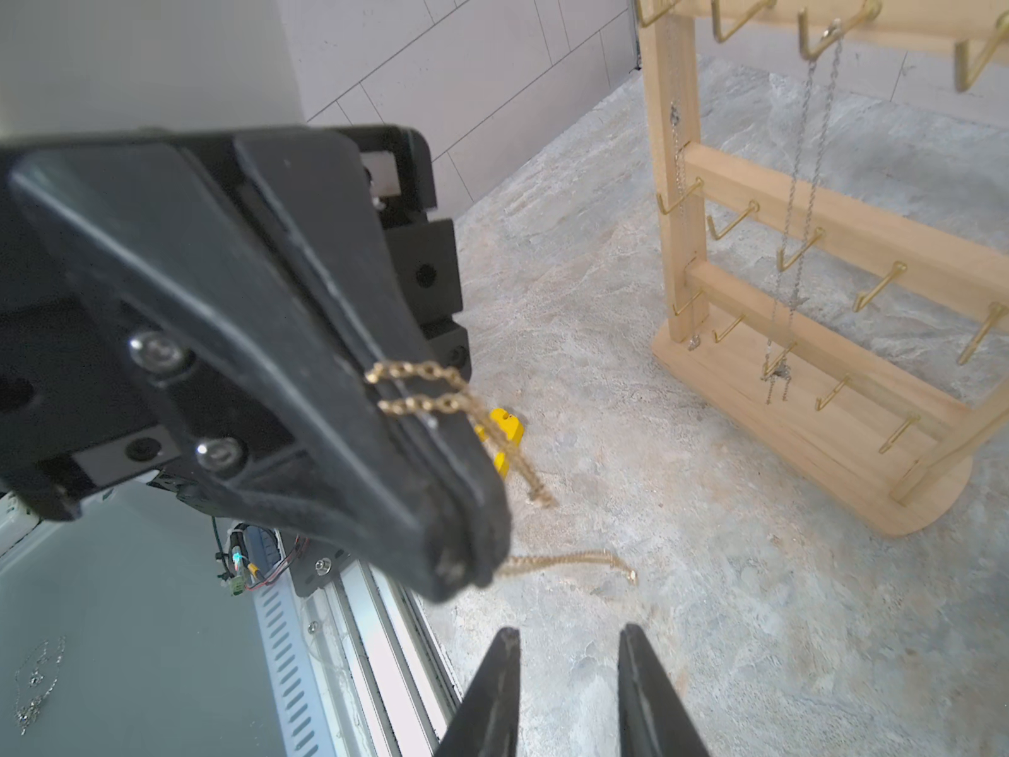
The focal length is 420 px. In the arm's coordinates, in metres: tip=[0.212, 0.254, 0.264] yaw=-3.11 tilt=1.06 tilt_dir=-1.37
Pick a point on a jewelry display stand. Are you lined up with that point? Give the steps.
Jewelry display stand: at (863, 217)
Where the gripper would land if it went straight down: (568, 644)
Offset right in the picture ≈ 0.132 m
Offset up in the picture ≈ 0.176 m
Picture right, in the arm's axes = (cos(yaw), sin(yaw)) = (cos(-3.11), sin(-3.11)) = (-1.000, -0.032)
Picture up, in the arm's axes = (-sin(yaw), cos(yaw)) = (0.032, -1.000)
Move = offset right · picture right + offset up · picture up = 0.132 · (-1.000, -0.032) + 0.176 · (0.032, -1.000) = (-0.126, -0.180) m
Target = tip + move = (0.212, 0.254) + (-0.126, -0.180) = (0.086, 0.074) m
Length of the move = √((-0.126)² + (-0.180)²) = 0.220 m
Lined up (within 0.02 m)? 0.220 ≥ 0.02, so no
